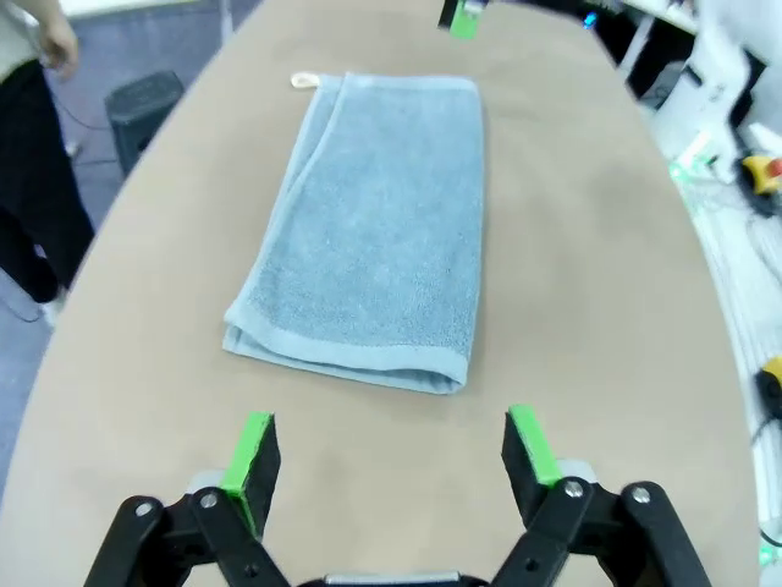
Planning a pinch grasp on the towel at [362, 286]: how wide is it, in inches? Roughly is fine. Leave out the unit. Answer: 7
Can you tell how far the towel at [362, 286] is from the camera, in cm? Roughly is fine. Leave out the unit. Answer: 32
